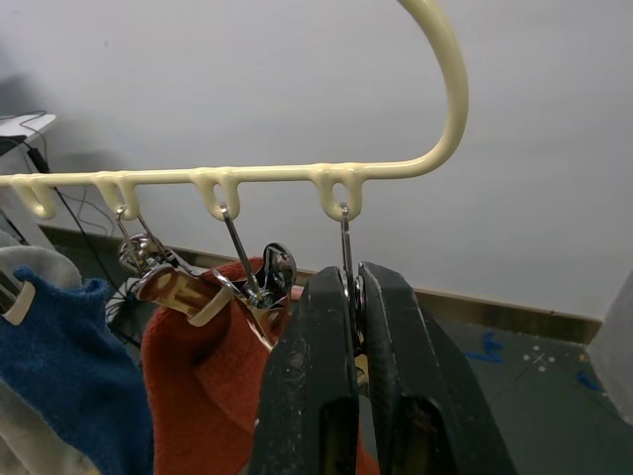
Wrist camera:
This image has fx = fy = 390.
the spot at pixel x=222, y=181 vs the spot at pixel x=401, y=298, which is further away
The spot at pixel x=222, y=181.
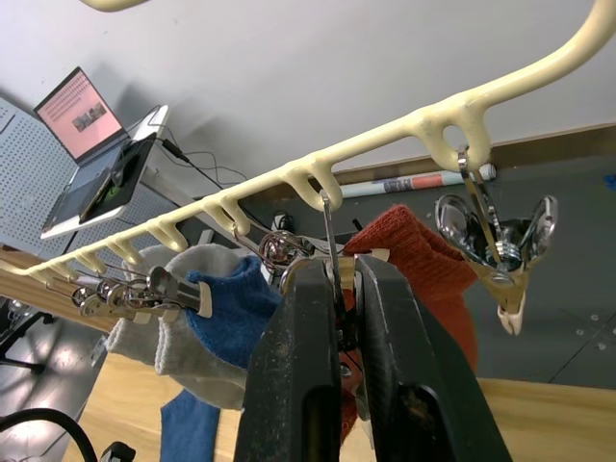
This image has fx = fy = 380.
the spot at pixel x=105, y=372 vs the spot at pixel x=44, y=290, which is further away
The spot at pixel x=105, y=372.
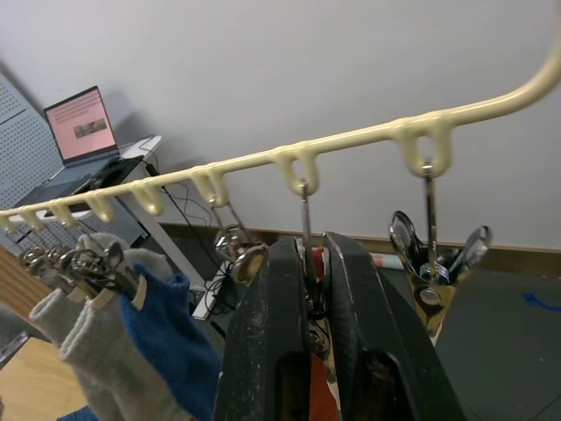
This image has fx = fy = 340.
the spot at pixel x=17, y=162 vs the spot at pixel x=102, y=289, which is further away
The spot at pixel x=17, y=162.
